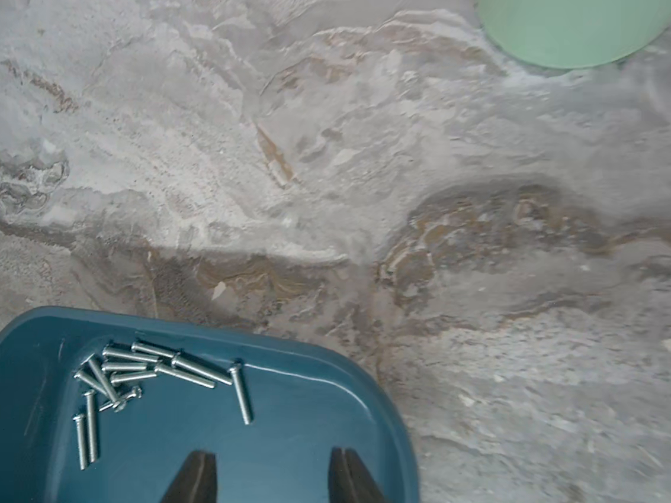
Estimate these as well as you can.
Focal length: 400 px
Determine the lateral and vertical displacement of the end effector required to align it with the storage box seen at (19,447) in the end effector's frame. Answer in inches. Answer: left: 6.5in, down: 5.2in
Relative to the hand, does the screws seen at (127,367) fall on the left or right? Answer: left
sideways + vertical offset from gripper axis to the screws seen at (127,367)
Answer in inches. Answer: left: 4.1in, down: 4.1in
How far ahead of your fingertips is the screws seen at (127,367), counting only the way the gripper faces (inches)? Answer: 5.7in
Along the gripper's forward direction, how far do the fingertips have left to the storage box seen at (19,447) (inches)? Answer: 4.3in
